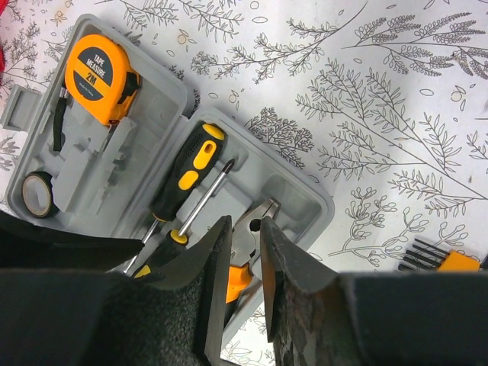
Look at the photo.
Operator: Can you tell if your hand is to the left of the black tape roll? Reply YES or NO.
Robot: NO.
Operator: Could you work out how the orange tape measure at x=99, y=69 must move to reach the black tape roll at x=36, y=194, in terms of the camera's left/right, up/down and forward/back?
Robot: 94 millimetres left; 99 millimetres down; 64 millimetres forward.
